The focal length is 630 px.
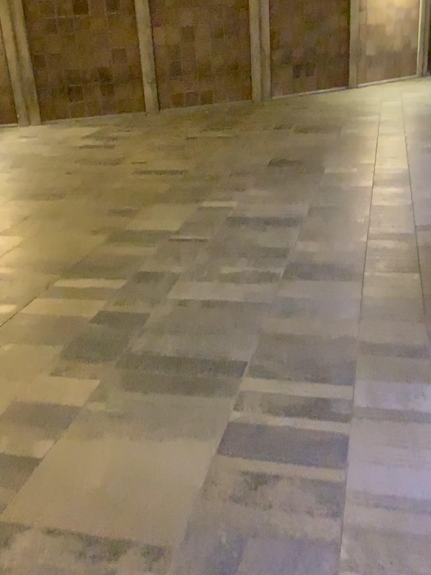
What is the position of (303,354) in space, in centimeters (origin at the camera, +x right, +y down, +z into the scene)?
(40, 30, 284)

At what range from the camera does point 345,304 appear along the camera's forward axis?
3.28m

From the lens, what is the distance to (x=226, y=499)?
79.5 inches

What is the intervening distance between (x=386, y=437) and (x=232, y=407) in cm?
59

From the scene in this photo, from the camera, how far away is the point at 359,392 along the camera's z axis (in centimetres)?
254

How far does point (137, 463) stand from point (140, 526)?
0.30 metres

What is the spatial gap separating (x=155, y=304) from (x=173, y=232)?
3.88 ft

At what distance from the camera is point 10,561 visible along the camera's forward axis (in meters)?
1.83

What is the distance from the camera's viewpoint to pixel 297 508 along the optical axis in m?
1.97

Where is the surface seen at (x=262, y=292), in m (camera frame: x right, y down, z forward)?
(0.26, 0.02, 3.49)

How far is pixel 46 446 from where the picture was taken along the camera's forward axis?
232 cm

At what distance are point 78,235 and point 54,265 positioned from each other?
1.89ft

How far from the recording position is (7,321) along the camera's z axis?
3335 mm

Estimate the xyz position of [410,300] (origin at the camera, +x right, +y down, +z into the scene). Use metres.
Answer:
(1.01, 0.07, 3.28)

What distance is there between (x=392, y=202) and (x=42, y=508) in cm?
364

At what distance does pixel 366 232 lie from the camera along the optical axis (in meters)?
4.26

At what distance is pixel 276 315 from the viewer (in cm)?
321

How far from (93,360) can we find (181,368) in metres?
0.43
